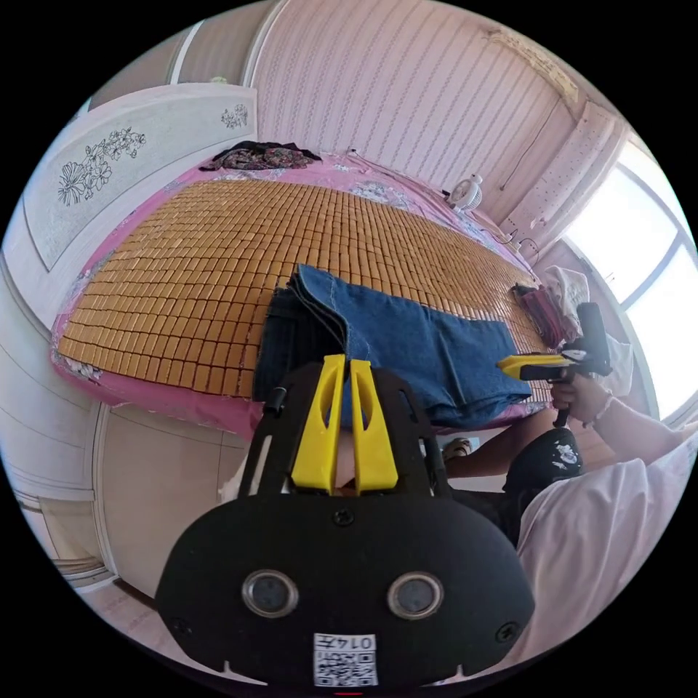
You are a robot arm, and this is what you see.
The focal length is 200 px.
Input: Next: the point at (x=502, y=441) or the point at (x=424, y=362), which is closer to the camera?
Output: Should be the point at (x=424, y=362).
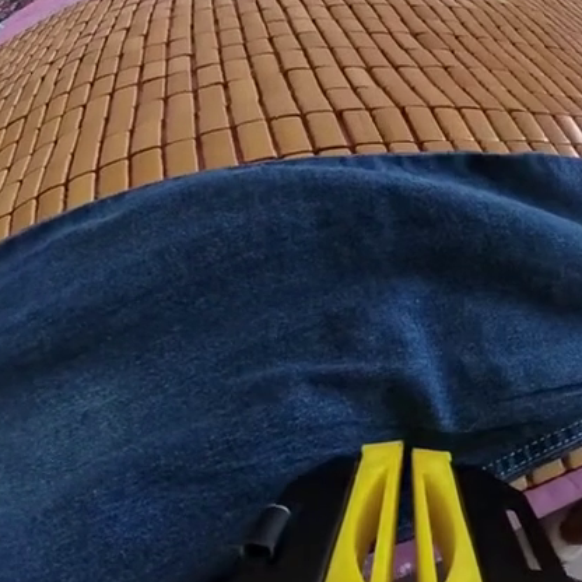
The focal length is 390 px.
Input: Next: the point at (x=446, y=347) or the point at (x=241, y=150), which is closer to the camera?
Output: Should be the point at (x=446, y=347).
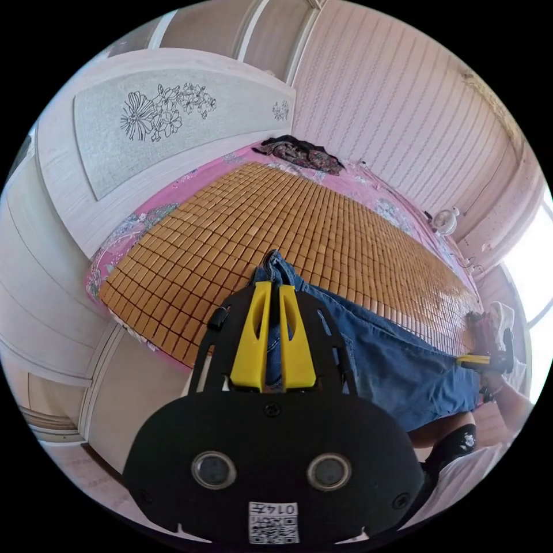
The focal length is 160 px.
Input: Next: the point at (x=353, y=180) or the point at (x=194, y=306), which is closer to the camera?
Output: Should be the point at (x=194, y=306).
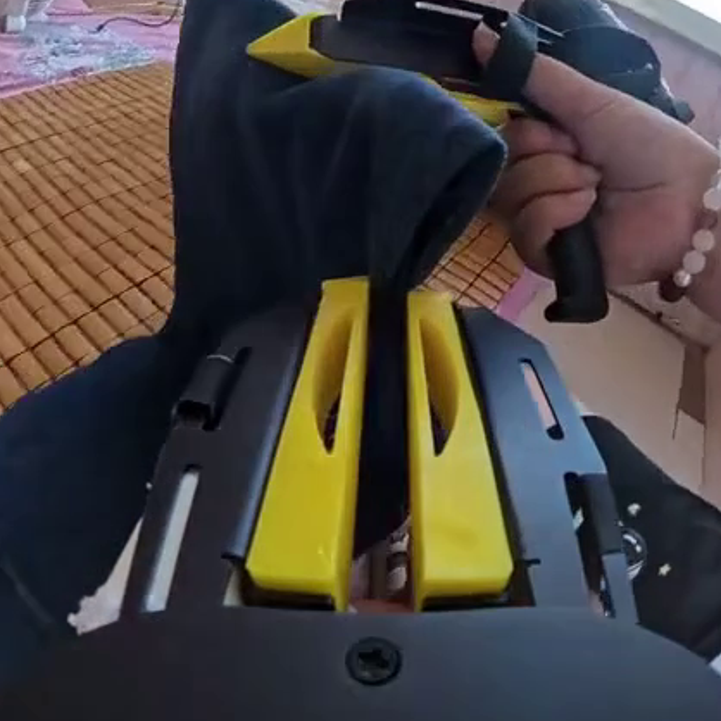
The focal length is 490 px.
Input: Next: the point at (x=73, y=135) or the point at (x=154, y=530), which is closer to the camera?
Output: Should be the point at (x=154, y=530).
